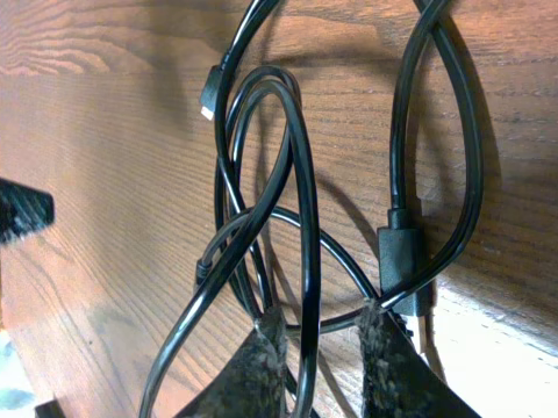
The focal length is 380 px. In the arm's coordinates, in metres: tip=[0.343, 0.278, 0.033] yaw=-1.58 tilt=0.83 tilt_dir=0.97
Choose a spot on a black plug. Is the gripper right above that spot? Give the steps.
Black plug: at (399, 233)
Going straight down, the gripper lands at: (313, 345)
Error right in the picture ≈ 0.007 m
Error up in the picture ≈ 0.027 m
Picture right, in the arm's axes = (cos(yaw), sin(yaw)) = (cos(-1.58), sin(-1.58)) = (-0.009, -1.000)
Picture up, in the arm's axes = (-sin(yaw), cos(yaw)) = (1.000, -0.009)
Move = error right × picture right + error up × picture up = 0.007 × (-0.009, -1.000) + 0.027 × (1.000, -0.009) = (0.027, -0.007) m
Goal = tip + move = (0.343, 0.278) + (0.027, -0.007) = (0.370, 0.271) m
Length of the move = √(0.027² + (-0.007)²) = 0.028 m
Lined up (within 0.02 m)? 0.028 ≥ 0.02, so no
